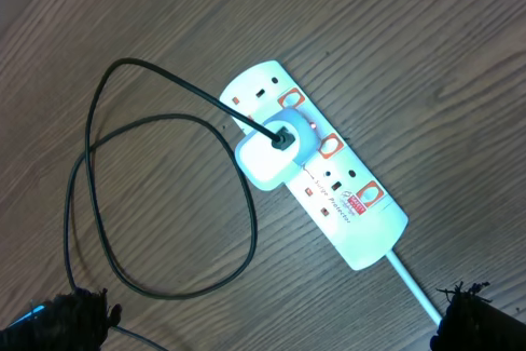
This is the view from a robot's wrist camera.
How far would the fingers have to move in a straight line to touch the dark narrow connector at column 287, row 138? [mm]

190

